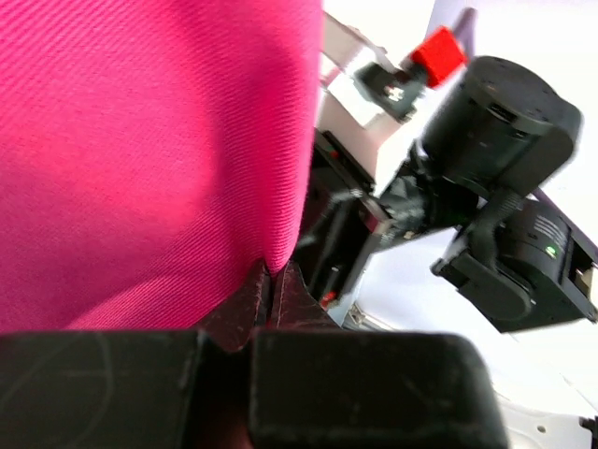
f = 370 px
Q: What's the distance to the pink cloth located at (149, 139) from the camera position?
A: approx. 12.0 cm
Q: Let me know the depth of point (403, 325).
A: approx. 82.4 cm
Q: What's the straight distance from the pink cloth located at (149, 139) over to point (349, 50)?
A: approx. 8.7 cm
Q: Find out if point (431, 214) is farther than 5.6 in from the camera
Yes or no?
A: yes
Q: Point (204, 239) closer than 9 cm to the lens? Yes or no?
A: no
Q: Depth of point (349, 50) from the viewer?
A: approx. 14.8 cm
